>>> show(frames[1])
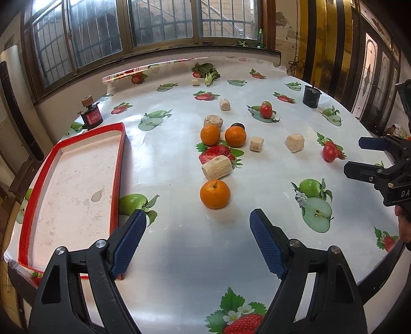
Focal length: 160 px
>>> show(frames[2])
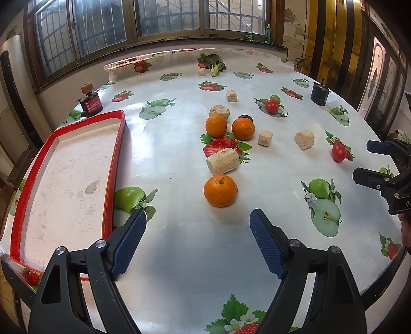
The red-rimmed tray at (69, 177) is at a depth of 20.1 centimetres.
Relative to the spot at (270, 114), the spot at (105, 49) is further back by 70.0 centimetres.
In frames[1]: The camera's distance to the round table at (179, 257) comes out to 15.1 centimetres.
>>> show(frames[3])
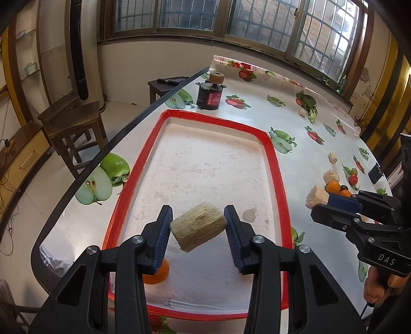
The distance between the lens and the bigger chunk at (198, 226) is 10.0 centimetres.
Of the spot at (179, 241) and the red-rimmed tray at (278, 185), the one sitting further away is the red-rimmed tray at (278, 185).
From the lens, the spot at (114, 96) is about 169.5 centimetres away.
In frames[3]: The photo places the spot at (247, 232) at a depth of 8.5 centimetres.
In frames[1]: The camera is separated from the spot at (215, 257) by 14.9 centimetres.
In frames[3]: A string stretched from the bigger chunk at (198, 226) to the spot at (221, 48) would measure 142.3 centimetres.
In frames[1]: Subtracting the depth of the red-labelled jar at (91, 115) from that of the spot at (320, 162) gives -11.7 centimetres.
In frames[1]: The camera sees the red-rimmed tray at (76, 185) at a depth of 22.2 centimetres.
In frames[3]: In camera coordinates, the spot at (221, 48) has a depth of 104.3 centimetres.
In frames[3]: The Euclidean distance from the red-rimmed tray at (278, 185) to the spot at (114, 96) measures 212.6 centimetres.
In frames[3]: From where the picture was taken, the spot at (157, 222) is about 9.5 centimetres away.
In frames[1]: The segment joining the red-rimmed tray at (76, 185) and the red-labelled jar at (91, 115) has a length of 22.8 centimetres.
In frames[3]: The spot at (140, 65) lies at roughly 132.9 centimetres from the camera.
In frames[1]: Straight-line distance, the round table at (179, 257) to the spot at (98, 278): 11.8 centimetres.
